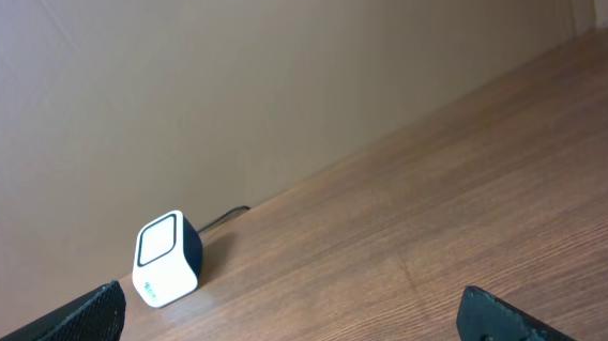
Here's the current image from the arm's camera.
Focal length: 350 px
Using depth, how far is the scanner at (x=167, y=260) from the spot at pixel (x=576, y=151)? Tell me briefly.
They're about 51.1cm apart.

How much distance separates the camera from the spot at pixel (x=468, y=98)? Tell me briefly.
The spot at pixel (x=468, y=98) sits about 59.1cm away.

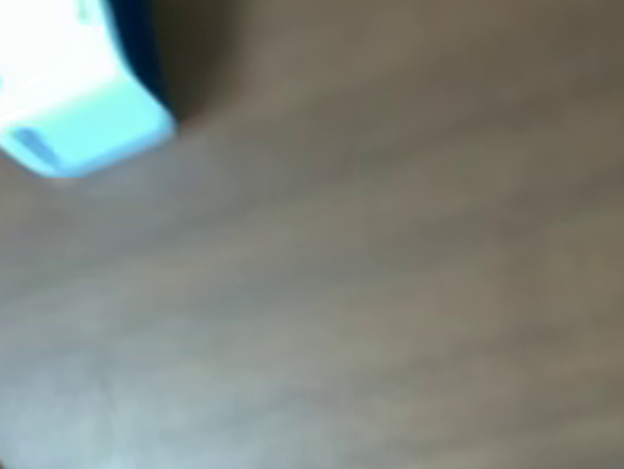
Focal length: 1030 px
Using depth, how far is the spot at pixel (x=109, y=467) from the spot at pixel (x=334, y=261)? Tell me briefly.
They're about 15.2cm apart.

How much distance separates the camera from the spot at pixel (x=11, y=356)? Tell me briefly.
The spot at pixel (x=11, y=356) sits about 56.1cm away.

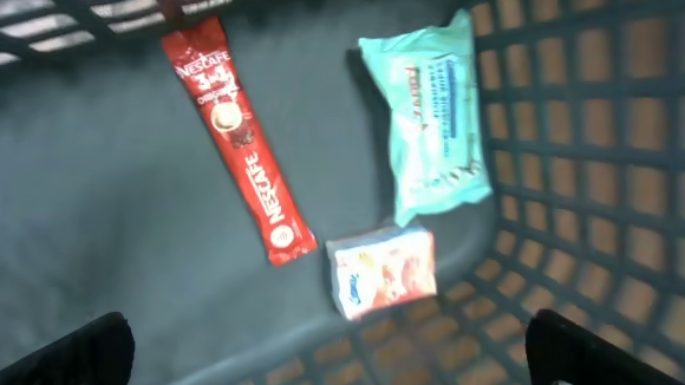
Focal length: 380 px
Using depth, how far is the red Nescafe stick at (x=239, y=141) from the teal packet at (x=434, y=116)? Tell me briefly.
They're about 13.3cm apart.

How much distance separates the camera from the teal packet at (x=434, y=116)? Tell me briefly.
The teal packet at (x=434, y=116) sits about 26.7cm away.

